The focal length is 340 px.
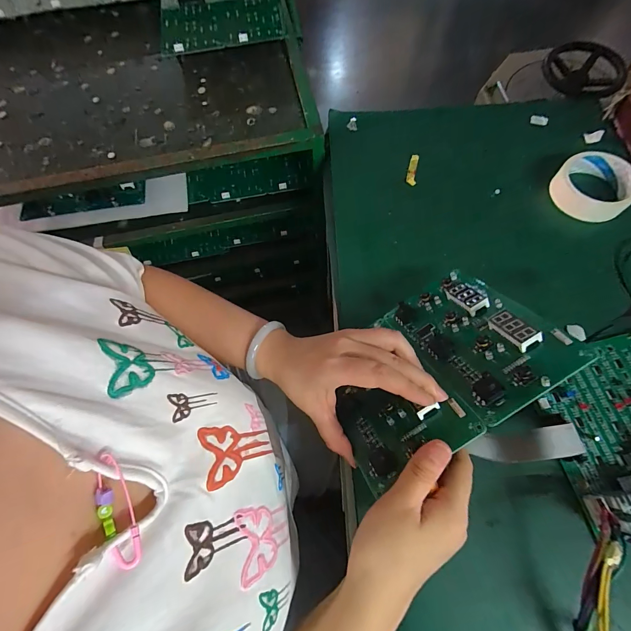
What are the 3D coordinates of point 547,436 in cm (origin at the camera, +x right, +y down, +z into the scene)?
(20.0, 10.5, 29.2)

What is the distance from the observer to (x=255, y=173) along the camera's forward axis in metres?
0.63

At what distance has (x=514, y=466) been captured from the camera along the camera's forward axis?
335 millimetres

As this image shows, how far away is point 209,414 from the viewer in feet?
0.80

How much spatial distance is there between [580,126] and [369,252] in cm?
36.6

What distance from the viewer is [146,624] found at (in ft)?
0.57

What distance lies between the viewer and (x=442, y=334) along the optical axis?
32.9 cm

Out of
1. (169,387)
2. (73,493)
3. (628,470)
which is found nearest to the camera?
(73,493)

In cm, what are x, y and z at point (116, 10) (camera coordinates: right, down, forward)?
(-35.0, -53.7, 59.7)

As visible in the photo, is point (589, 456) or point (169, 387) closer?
point (169, 387)

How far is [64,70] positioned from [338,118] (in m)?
0.46

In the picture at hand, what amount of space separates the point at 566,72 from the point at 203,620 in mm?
1094

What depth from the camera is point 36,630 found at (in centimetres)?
14.0

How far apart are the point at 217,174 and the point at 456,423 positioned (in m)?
0.57

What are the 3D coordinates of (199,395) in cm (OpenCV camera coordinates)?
(-8.3, 5.7, 24.3)

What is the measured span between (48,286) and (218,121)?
0.41m

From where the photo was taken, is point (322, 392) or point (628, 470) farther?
point (628, 470)

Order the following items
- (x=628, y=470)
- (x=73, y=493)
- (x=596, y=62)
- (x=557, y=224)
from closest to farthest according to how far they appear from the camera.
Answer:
(x=73, y=493) < (x=628, y=470) < (x=557, y=224) < (x=596, y=62)

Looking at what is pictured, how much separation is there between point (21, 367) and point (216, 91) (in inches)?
20.63

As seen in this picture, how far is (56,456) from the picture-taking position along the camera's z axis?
6.50 inches

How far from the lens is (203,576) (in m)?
0.20

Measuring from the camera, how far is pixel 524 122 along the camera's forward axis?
1.638ft
